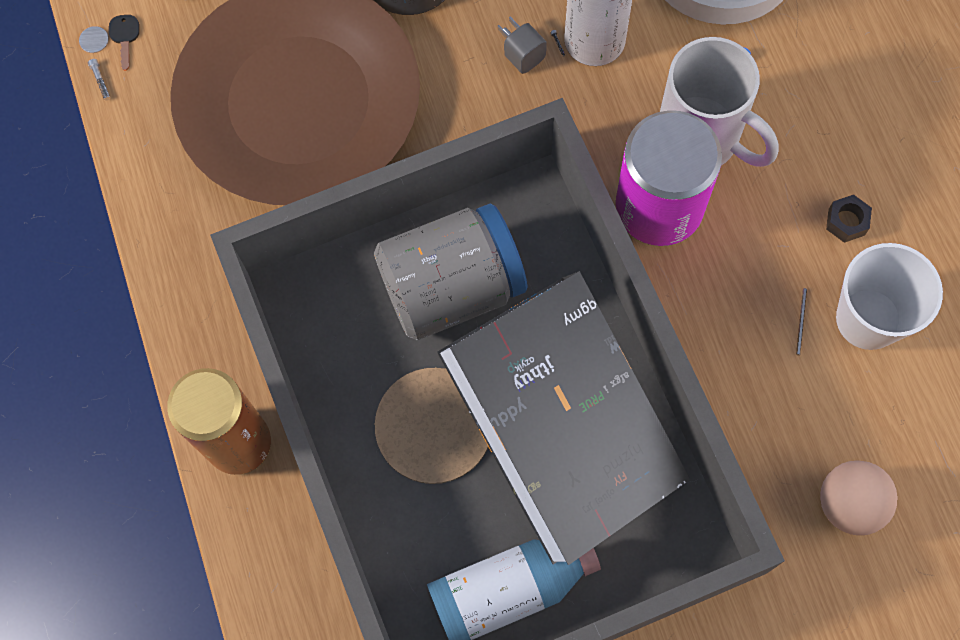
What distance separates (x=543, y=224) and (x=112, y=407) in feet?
3.329

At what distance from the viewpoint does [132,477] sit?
1.936 metres

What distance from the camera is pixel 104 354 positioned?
78.34 inches

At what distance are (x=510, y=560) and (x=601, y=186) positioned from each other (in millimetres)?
298

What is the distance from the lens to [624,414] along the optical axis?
103.7cm

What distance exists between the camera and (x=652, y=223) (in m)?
1.102

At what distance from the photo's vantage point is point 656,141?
41.69 inches

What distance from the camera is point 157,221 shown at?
116.7cm

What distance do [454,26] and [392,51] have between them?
64 mm

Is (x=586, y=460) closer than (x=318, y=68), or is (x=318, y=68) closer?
(x=586, y=460)

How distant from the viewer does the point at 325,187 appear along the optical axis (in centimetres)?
115.3

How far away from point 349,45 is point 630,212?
0.968ft

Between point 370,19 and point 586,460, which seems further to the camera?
point 370,19

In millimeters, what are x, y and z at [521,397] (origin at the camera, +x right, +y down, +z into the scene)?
(30, 56, 1004)

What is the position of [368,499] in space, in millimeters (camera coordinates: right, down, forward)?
(-88, 141, 1090)

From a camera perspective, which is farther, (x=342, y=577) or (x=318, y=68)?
(x=318, y=68)

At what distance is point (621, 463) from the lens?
1030 mm
